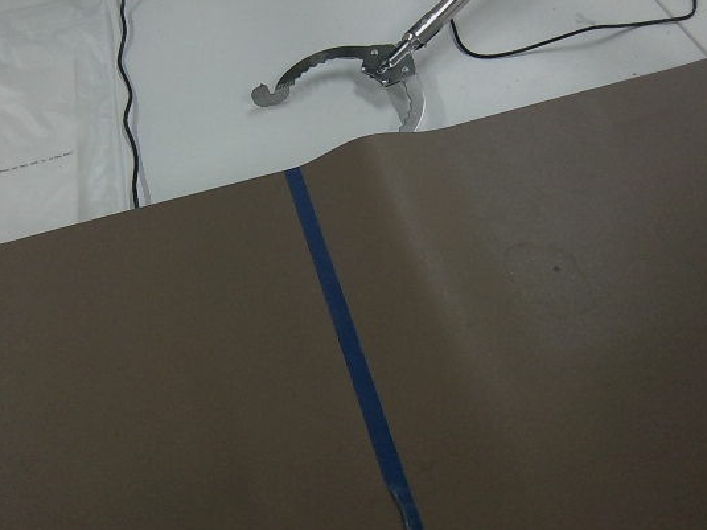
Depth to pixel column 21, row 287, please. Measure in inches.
13.6 in.

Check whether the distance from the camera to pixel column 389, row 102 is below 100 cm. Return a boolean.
True

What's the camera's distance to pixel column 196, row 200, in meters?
0.372 m.

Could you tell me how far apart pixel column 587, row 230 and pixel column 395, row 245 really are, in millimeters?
109 mm.

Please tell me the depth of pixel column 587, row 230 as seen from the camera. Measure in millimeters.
352 mm.

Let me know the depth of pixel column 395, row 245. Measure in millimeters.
351 mm.

